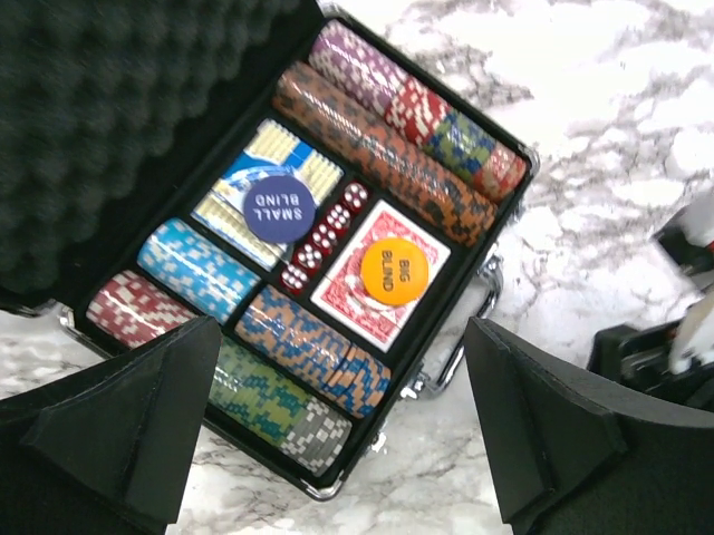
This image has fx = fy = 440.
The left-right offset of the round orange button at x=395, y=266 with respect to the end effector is 0.031 m to the right.
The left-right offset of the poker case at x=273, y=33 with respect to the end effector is 0.055 m to the left.
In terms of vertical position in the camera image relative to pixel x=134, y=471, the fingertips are further up.
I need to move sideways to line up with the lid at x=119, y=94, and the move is 0.122 m to the left.
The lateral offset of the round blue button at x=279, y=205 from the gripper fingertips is 0.047 m to the left.
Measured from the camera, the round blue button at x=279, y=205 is 0.292 m away.
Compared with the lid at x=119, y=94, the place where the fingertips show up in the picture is lower.
